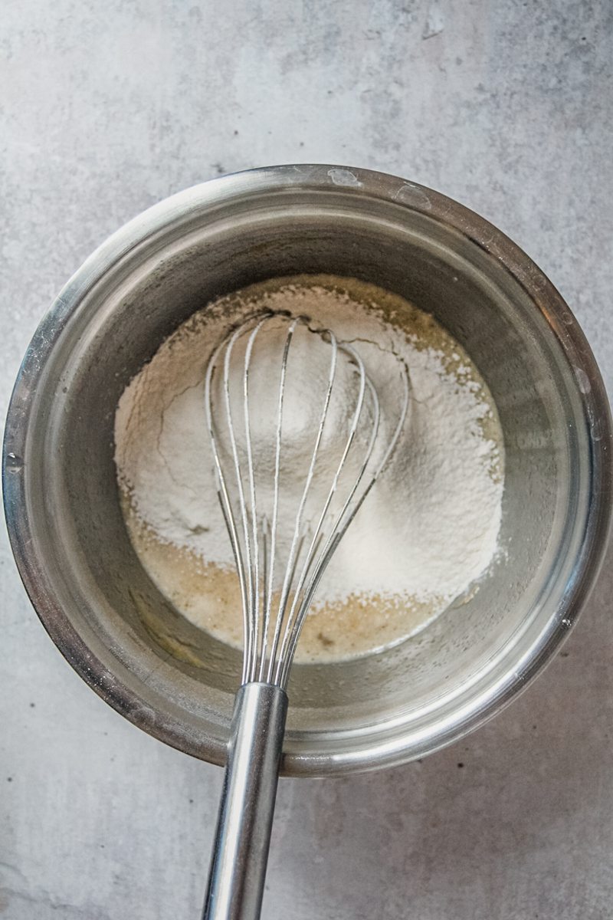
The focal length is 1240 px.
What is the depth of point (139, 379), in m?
0.477
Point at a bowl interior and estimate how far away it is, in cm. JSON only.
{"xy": [114, 570], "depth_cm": 46.1}
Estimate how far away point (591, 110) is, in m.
0.501
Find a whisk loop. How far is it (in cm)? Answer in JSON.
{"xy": [247, 501], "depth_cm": 47.9}
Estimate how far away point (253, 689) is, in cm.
41.1
